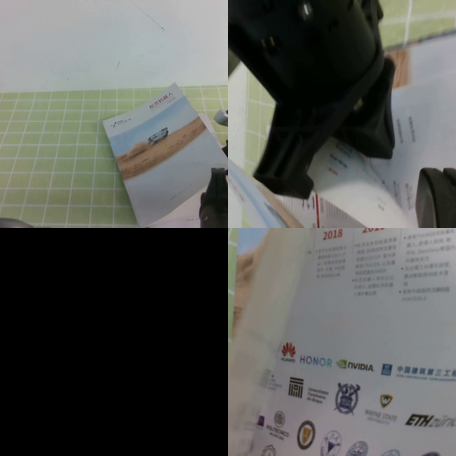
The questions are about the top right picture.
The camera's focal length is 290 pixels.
**Question:** Depth to the white sheet at <432, 118>, please.
**Answer:** I'd say 8.1in.

**Question:** How much distance separates the camera from the surface at <261, 24>?
**Answer:** I'd say 4.7in.

**Question:** Compare the surface at <337, 49> with the surface at <403, 99>: which one is closer to the camera?
**Answer:** The surface at <337, 49>, I think.

**Question:** How far apart, point to point, are the white sheet at <432, 118> and the surface at <403, 99>?
**Answer:** My estimate is 1.1in.

**Question:** depth from camera for the surface at <293, 123>
**Answer:** Its depth is about 5.5in.

**Question:** In the actual world, the surface at <261, 24> is how far from the surface at <329, 119>?
**Answer:** I get 2.0in.

**Question:** What's the z-distance of the surface at <363, 45> from the camera?
**Answer:** I'd estimate 5.2in.

**Question:** In terms of depth, which comes first from the camera: the surface at <329, 119> or the surface at <450, 160>?
**Answer:** The surface at <329, 119> is the nearer one.

